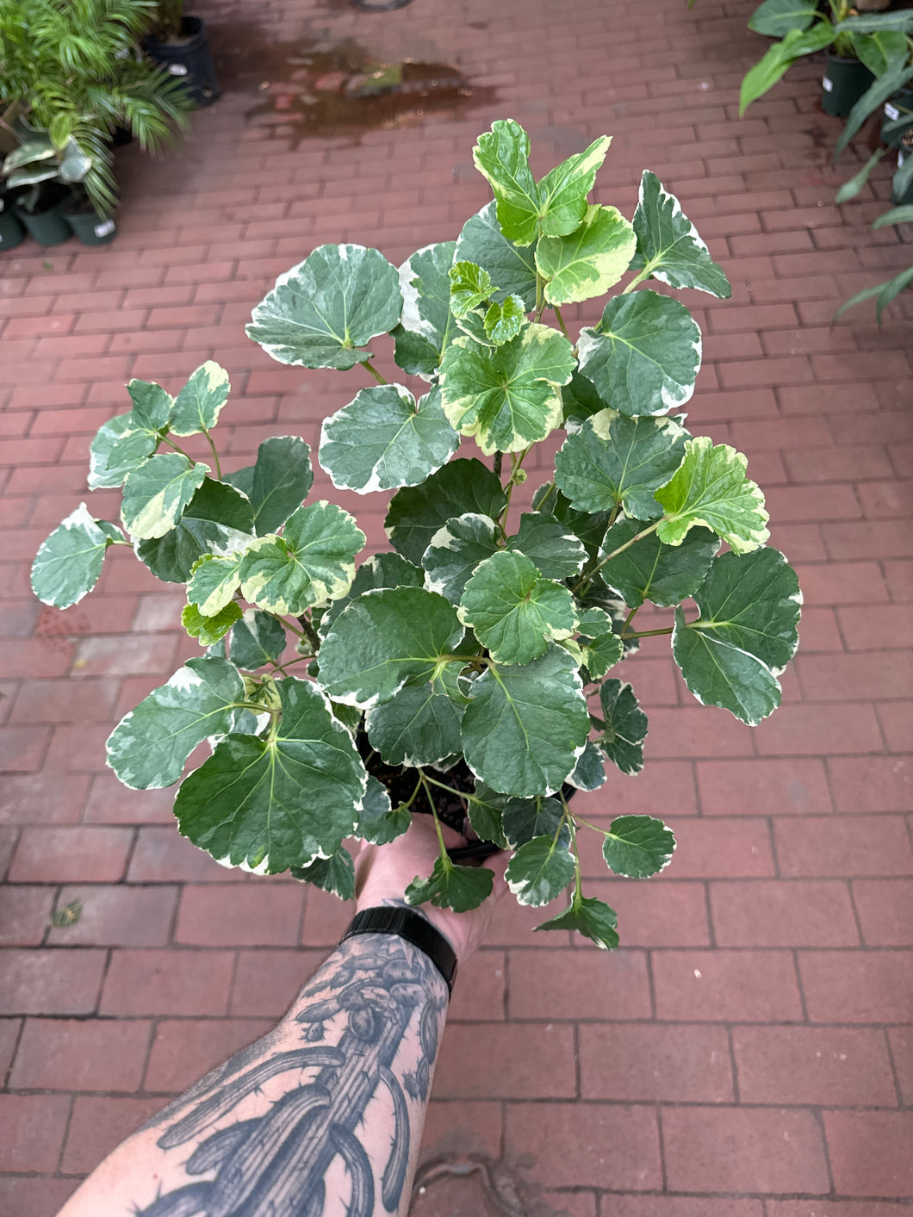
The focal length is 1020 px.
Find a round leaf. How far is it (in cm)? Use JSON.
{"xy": [276, 790], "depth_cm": 46.6}
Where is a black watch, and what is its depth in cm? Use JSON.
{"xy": [410, 934], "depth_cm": 64.6}
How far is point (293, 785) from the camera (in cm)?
46.5
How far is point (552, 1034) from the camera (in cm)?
89.4
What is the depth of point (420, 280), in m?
0.494
